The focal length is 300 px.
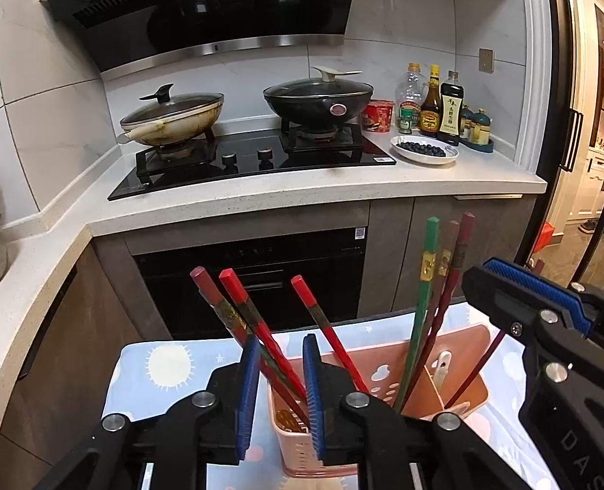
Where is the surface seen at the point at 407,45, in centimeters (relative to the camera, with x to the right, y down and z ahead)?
(44.0, -81.6, 96.2)

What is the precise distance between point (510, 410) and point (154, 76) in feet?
4.357

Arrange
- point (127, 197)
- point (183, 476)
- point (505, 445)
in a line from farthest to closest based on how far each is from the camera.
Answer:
point (127, 197), point (505, 445), point (183, 476)

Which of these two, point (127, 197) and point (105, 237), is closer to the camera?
point (105, 237)

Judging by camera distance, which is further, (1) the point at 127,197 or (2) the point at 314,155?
(2) the point at 314,155

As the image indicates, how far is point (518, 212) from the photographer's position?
2.533 ft

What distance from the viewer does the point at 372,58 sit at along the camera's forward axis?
98.6 cm

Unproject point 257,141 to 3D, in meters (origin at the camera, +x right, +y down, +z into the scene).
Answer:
(-0.138, -0.333, 0.911)

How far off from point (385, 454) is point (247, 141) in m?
0.973

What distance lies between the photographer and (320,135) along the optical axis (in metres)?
0.847

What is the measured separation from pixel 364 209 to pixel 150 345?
53.7 cm

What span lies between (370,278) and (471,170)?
43.1 centimetres

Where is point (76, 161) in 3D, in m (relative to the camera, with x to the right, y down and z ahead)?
(-0.689, -0.275, 0.705)

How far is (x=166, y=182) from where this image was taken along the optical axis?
69.3 centimetres

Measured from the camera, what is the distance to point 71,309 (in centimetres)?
48.3

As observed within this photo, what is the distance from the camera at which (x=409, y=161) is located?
758 mm

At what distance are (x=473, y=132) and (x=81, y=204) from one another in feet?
4.200

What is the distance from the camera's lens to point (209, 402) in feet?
0.243

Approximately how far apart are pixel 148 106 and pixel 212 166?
290 mm

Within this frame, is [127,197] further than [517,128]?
No

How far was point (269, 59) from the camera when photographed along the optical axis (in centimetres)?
94.4

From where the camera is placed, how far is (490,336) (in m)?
0.209

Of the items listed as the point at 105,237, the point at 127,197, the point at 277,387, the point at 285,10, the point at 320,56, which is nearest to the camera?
the point at 277,387
